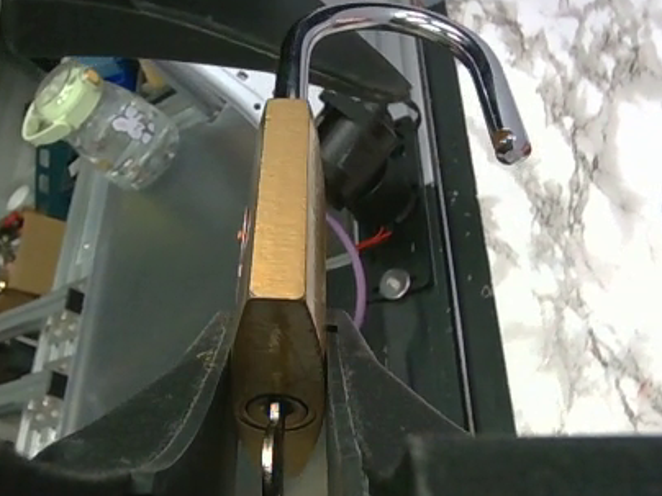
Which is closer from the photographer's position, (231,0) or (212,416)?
(212,416)

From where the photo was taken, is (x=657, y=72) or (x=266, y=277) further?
(x=657, y=72)

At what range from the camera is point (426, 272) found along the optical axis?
1.886ft

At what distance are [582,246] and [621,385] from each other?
0.114 metres

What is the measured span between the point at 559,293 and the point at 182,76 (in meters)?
0.556

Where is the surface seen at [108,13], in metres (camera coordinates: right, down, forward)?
(-0.067, -0.070, 0.189)

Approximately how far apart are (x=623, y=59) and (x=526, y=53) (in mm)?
94

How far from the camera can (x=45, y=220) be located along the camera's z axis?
6.907ft

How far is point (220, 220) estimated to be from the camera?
77.1 cm

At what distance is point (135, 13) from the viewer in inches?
7.49

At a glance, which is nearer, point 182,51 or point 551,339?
point 182,51

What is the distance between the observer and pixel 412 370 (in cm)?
54.5

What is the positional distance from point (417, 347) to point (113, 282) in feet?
1.510

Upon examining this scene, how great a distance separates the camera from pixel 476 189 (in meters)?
0.591

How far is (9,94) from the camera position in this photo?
270.3cm

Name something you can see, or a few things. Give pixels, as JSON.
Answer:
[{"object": "key", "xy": [271, 483]}]

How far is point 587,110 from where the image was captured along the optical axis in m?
0.561

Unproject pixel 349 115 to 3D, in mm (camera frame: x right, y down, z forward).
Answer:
(15, -107, 517)
